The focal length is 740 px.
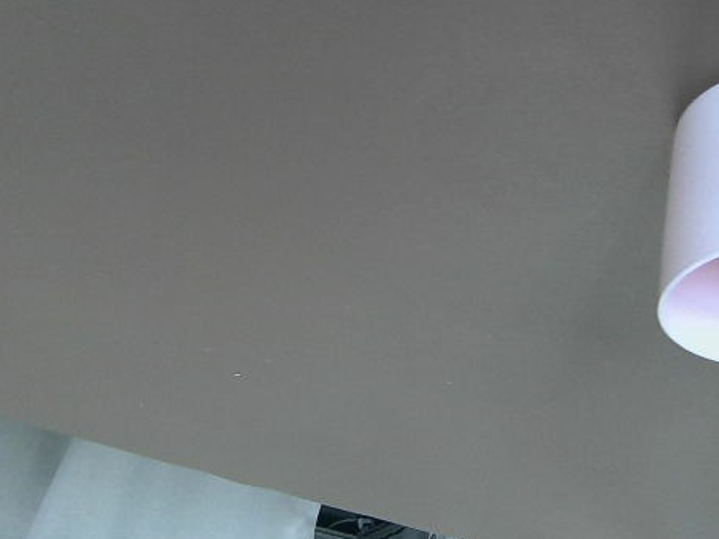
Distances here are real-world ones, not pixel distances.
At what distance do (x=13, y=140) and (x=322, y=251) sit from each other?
0.155 metres

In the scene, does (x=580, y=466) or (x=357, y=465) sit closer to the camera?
(x=580, y=466)

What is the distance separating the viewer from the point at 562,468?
0.577m

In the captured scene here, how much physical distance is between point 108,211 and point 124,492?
94.5 centimetres

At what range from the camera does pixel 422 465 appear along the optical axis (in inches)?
24.51

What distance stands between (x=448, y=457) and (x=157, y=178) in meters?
0.351

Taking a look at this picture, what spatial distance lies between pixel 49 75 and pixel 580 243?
244mm

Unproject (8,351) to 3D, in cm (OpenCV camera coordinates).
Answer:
(-25.7, 6.0, 56.1)

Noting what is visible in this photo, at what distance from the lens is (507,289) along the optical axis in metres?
0.385

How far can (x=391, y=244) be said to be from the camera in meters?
0.369

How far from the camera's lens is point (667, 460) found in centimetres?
53.2

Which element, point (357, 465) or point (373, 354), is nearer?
point (373, 354)

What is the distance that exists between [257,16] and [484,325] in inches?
8.79

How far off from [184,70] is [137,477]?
1.063m

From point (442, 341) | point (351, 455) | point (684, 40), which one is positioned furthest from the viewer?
point (351, 455)

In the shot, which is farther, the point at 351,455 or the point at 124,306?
the point at 351,455

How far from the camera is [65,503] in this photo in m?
1.147

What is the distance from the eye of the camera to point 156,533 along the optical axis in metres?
1.225

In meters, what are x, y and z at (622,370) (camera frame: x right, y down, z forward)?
(0.157, 0.060, 0.434)

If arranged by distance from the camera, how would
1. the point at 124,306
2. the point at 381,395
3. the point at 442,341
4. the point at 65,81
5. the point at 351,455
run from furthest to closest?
the point at 351,455 > the point at 381,395 > the point at 124,306 > the point at 442,341 > the point at 65,81

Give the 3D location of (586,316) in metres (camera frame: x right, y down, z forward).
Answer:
(0.123, 0.025, 0.393)

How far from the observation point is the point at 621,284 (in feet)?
1.193

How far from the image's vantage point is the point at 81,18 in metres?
0.285
